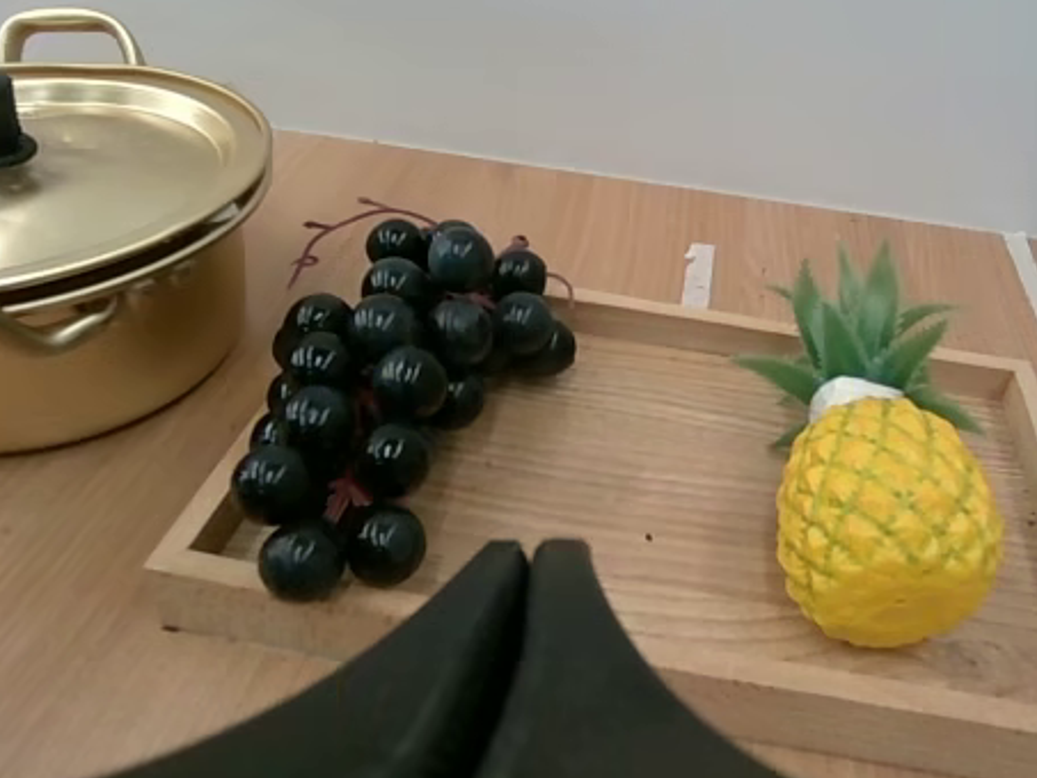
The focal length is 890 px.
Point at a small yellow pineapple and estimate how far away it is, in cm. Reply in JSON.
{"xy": [887, 509], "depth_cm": 21.6}
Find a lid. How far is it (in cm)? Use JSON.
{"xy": [42, 172], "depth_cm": 28.1}
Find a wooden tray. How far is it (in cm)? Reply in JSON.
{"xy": [637, 456], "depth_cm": 30.0}
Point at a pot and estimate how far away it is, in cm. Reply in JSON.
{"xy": [76, 200], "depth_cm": 27.5}
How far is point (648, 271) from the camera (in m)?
0.413
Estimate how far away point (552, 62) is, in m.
0.453
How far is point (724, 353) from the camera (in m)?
0.348
